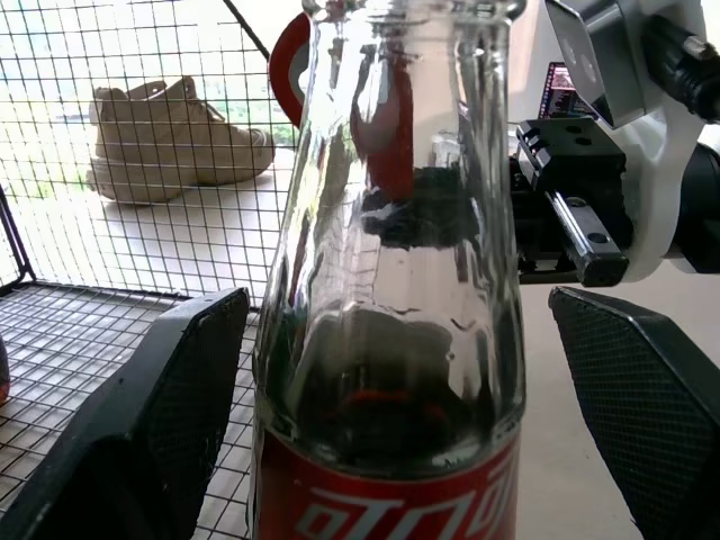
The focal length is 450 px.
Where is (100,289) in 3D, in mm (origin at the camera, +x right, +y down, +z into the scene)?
(-192, 14, 326)

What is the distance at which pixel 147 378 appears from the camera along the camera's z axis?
63 mm

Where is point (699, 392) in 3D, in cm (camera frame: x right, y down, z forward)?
(4.7, 1.7, 6.0)

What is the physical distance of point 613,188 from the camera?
0.151 meters

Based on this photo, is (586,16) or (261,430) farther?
(586,16)

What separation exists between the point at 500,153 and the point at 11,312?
1.147ft

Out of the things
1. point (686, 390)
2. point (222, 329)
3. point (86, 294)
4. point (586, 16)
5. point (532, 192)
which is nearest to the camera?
point (686, 390)

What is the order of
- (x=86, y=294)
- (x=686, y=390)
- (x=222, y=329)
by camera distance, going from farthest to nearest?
(x=86, y=294), (x=222, y=329), (x=686, y=390)

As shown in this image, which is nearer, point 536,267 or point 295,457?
point 295,457

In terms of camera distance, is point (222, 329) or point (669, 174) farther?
point (669, 174)

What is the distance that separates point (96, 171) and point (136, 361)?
1.666 feet

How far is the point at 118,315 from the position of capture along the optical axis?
0.972 ft

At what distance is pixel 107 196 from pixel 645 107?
20.67 inches

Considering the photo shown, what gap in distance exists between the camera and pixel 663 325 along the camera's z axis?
72mm

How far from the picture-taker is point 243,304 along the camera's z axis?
95 mm

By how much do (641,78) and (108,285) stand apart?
0.348 meters

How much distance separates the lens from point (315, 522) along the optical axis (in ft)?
0.218

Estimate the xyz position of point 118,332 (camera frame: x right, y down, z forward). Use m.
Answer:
(-0.153, 0.039, 0.278)

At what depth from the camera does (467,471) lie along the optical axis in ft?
0.215

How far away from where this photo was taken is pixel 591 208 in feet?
0.486

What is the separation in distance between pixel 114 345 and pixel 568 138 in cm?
26.5

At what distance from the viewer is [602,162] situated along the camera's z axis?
0.485 feet

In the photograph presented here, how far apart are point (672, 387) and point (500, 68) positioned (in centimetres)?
5.5
